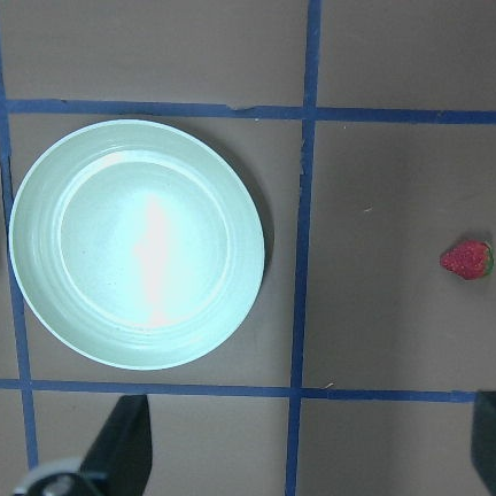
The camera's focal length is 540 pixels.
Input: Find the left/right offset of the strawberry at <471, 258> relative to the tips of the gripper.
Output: 13.5 centimeters to the right
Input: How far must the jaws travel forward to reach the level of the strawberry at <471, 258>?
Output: Approx. 26.1 centimeters
